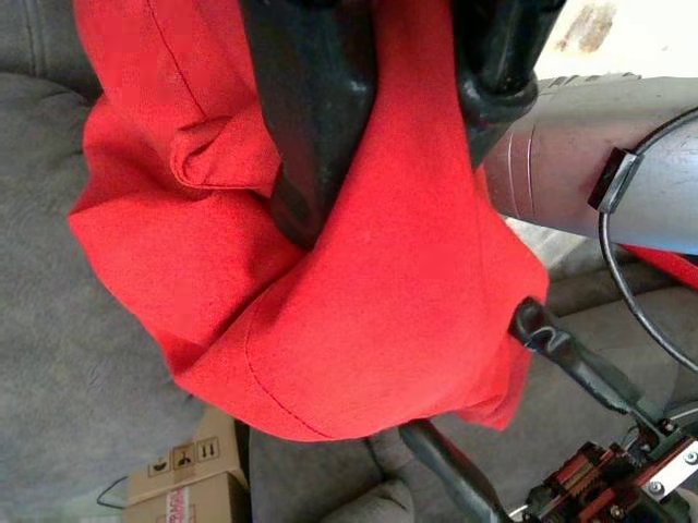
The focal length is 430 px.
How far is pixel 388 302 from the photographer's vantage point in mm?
66

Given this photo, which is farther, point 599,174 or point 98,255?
point 599,174

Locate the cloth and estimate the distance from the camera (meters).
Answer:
(326, 328), 0.069 meters

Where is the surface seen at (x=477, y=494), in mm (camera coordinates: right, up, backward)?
(58, -110, -201)

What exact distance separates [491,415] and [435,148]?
18.9cm

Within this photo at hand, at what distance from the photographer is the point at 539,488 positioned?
0.22m

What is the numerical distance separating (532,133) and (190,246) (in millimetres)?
244

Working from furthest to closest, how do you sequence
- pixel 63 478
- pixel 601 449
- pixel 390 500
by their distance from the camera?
pixel 390 500 → pixel 63 478 → pixel 601 449

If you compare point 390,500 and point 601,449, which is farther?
point 390,500

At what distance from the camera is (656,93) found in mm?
229

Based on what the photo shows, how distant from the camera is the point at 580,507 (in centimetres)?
19.3

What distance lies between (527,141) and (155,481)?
1.00 m

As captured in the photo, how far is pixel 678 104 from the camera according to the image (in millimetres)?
216

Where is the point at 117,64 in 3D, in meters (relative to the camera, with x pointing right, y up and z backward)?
(-0.060, 0.050, -0.109)

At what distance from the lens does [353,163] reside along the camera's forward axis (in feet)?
0.20

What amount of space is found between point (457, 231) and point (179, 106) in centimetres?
8.1

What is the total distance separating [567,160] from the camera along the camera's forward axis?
0.26 meters

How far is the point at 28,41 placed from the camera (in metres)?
0.24
